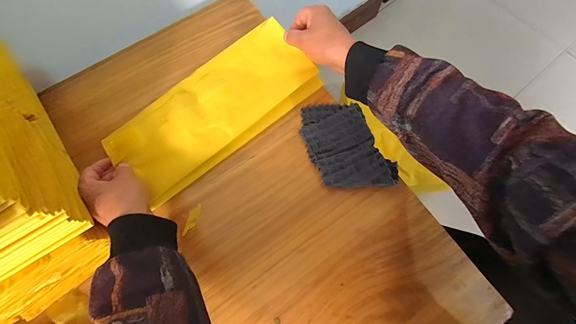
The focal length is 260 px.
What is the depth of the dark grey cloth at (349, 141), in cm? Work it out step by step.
Opposite edges: (301, 109), (398, 181)
Real span ≈ 17.9 cm
Span in the image = √((398 - 301)² + (181 - 109)²) = 121 px
Distance from the camera = focal length · real span / span in the image = 260 · 17.9 / 121 = 38.5 cm
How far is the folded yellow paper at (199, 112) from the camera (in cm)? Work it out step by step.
Opposite edges: (134, 171), (297, 50)
Real span ≈ 30.1 cm
Span in the image = √((297 - 134)² + (171 - 50)²) = 203 px
Distance from the camera = focal length · real span / span in the image = 260 · 30.1 / 203 = 38.6 cm
